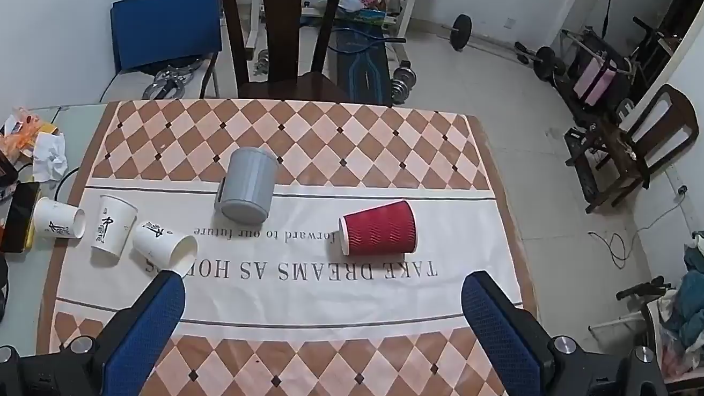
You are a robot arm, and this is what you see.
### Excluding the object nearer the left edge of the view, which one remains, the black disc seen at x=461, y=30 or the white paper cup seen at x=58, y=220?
the black disc

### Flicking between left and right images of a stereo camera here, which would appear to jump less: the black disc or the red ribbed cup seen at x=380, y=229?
the black disc

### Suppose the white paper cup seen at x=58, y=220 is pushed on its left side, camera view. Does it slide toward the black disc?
yes

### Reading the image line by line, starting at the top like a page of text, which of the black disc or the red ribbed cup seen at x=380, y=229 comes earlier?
the black disc

